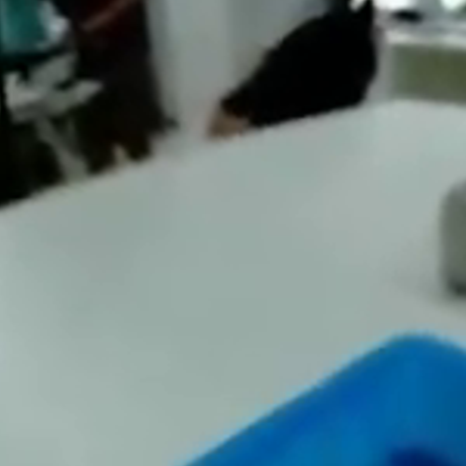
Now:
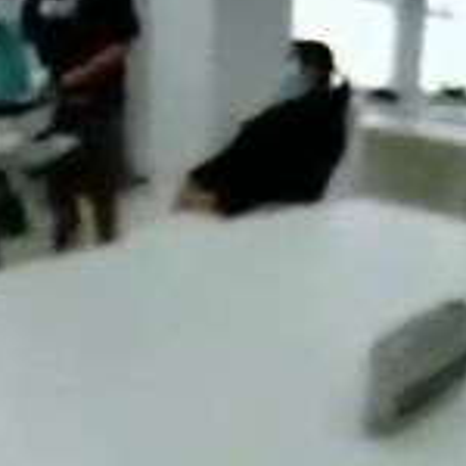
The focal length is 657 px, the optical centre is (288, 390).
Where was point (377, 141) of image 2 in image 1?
[406, 55]
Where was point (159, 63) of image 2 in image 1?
[175, 8]
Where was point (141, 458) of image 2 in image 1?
[205, 339]
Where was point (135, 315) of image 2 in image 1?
[182, 215]
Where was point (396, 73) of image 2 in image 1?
out of view
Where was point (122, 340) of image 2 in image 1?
[172, 237]
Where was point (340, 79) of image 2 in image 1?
out of view
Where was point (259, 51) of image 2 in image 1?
out of view
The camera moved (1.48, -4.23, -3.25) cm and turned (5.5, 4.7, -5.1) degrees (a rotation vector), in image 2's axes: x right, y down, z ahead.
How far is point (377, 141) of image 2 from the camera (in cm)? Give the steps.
Same point in image 1: (406, 55)
Lens distortion: too large to triangulate
Depth by eye: about 339.9 cm
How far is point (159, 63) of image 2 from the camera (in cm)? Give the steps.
Same point in image 1: (175, 8)
Lens distortion: too large to triangulate
Depth by eye: about 357.1 cm
